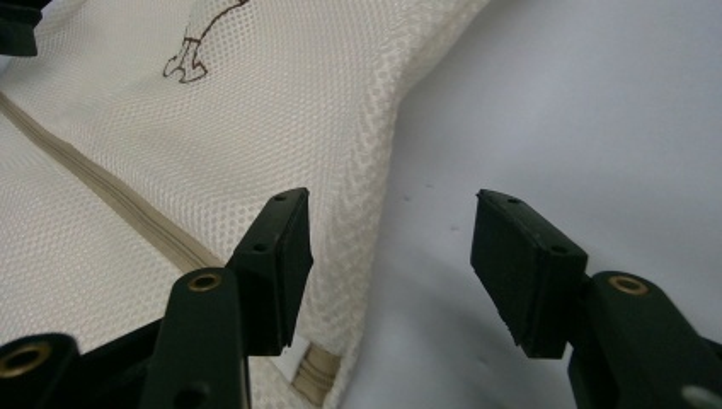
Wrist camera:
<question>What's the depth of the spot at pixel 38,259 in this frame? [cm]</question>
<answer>19.3 cm</answer>
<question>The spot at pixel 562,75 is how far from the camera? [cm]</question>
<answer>15.3 cm</answer>
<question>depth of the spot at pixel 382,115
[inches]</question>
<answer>5.0 in</answer>
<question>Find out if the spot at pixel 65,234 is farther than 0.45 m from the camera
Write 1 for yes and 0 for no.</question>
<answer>0</answer>
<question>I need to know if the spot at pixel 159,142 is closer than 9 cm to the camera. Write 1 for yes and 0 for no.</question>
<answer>0</answer>
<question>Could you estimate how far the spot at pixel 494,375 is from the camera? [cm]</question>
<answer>11.2 cm</answer>
